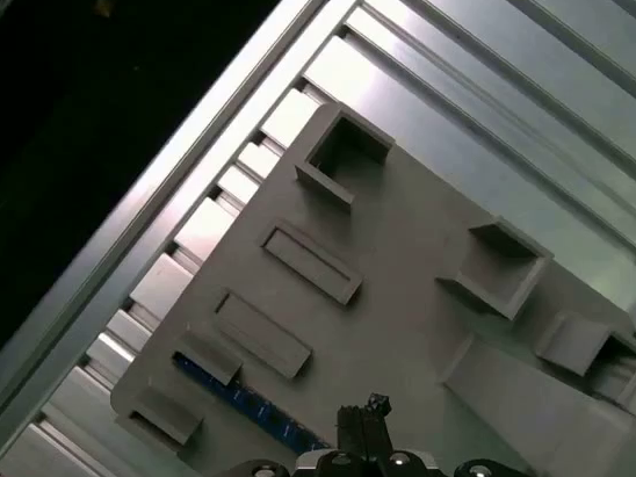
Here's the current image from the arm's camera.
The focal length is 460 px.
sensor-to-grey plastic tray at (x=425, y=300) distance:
24.9 centimetres
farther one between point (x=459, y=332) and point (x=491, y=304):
point (x=459, y=332)
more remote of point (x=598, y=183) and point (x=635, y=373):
point (x=598, y=183)
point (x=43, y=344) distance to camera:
25.7 centimetres
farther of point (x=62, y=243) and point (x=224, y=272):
point (x=62, y=243)
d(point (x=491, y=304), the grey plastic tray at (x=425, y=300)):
4.6 centimetres
